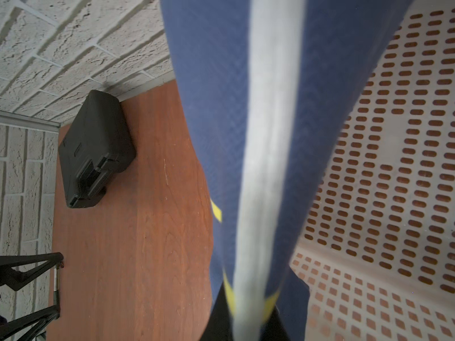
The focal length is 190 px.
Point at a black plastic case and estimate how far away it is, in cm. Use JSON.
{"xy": [97, 153], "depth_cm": 41.7}
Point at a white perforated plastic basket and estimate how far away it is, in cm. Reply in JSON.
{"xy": [410, 258], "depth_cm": 19.6}
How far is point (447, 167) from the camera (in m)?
0.19
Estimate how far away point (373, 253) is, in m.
0.21
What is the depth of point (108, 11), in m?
0.30
